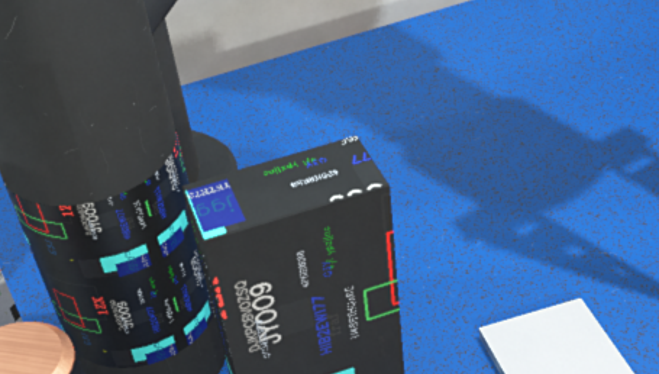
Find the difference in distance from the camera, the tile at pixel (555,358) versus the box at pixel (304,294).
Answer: Compared with the box at pixel (304,294), the tile at pixel (555,358) is farther from the lens by 91 mm.
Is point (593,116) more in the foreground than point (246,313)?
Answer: No
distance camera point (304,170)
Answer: The distance from the camera to point (304,170) is 460 mm.
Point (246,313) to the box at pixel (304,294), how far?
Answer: The real-world distance between point (246,313) and the box at pixel (304,294) is approximately 28 mm.
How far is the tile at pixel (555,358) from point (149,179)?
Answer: Measured point to point, the tile at pixel (555,358) and point (149,179) are 247 mm apart.
